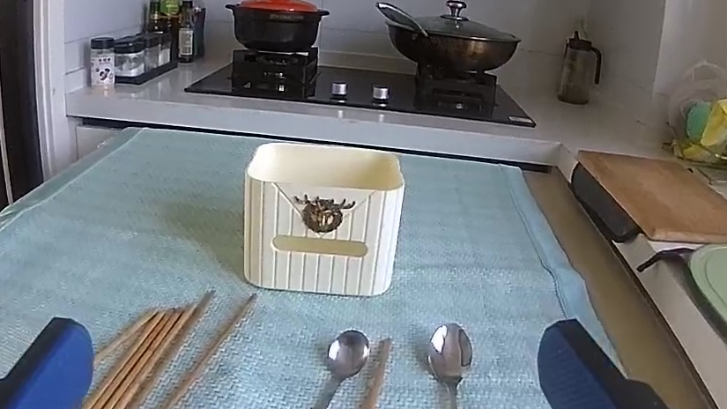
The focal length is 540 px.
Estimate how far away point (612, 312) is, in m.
0.545
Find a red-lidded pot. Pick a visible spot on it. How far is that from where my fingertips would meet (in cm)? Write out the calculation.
Where the fingertips would meet: pixel (317, 310), depth ≈ 12.9 cm
Red-lidded pot: pixel (275, 21), depth ≈ 122.5 cm
Forward = object depth - fingertip depth = 122.5 - 12.9 = 109.6 cm
Right of the fingertips ≈ -8.8 cm
Down from the fingertips ≈ -35.8 cm
Distance = sqrt(forward^2 + right^2 + down^2) = sqrt(109.6^2 + (-8.8)^2 + (-35.8)^2) = 115.6 cm
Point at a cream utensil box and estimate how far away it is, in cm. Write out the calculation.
Location: (319, 209)
Opposite edges: (244, 213), (398, 225)
Span in pixels = sqrt((398 - 244)^2 + (225 - 213)^2) = 154 px
True span ≈ 15.7 cm
Distance = focal length * true span / span in pixels = 540 * 15.7 / 154 = 55.1 cm
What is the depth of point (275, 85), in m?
1.242
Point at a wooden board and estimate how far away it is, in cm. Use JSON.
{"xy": [666, 197], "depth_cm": 66.9}
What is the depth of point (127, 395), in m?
0.398
